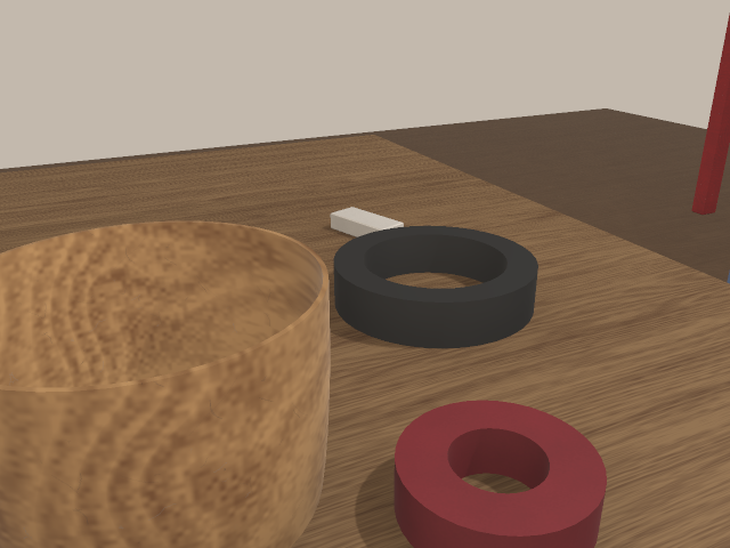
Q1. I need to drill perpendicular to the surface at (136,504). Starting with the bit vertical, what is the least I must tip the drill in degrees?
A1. roughly 88 degrees

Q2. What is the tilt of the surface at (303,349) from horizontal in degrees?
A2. roughly 90 degrees

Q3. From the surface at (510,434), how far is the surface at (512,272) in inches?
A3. roughly 5.0 inches

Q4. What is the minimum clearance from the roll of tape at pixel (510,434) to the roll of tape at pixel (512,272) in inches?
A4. roughly 2.8 inches

